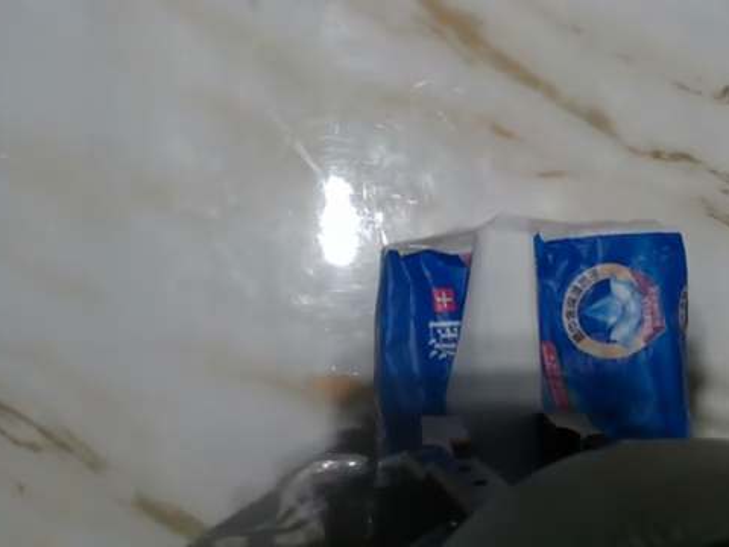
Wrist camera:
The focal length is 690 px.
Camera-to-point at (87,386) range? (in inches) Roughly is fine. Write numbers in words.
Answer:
Ten inches.
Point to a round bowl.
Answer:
No round bowl in this image.
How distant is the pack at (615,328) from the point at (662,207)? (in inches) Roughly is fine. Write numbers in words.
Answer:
Three inches.
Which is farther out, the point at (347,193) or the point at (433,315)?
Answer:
The point at (347,193).
